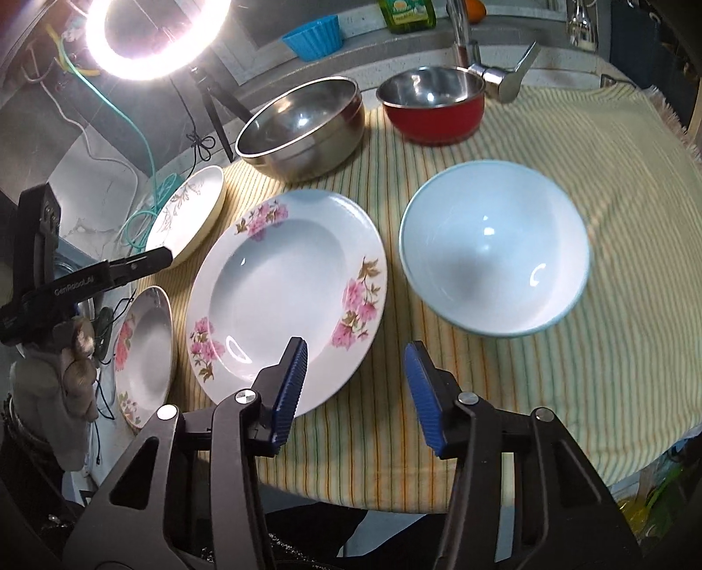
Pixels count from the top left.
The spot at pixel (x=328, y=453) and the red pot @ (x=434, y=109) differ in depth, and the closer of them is the spot at pixel (x=328, y=453).
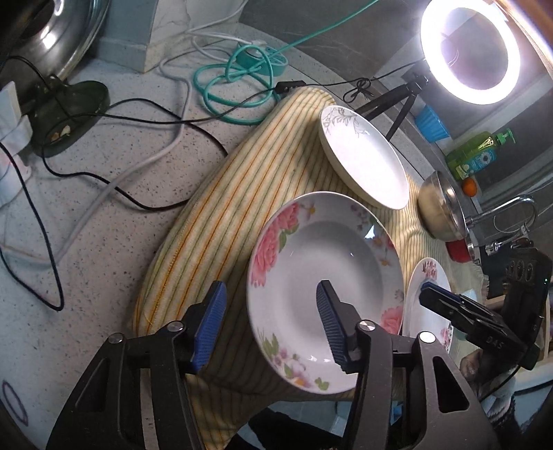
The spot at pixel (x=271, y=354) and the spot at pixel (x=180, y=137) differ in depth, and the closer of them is the spot at pixel (x=271, y=354).
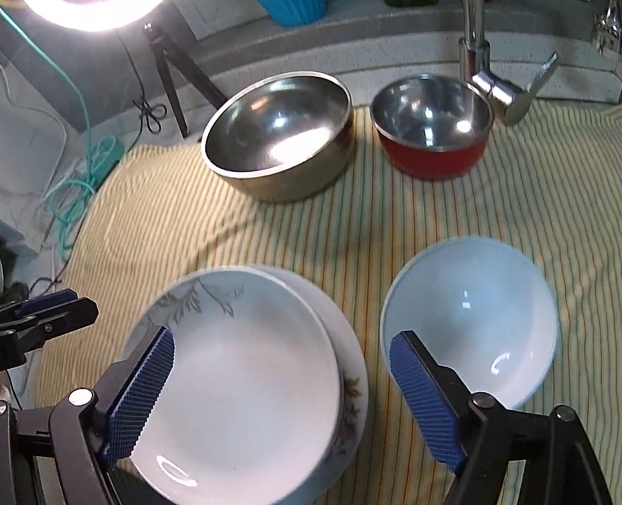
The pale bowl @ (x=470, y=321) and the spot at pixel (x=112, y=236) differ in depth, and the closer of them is the pale bowl @ (x=470, y=321).
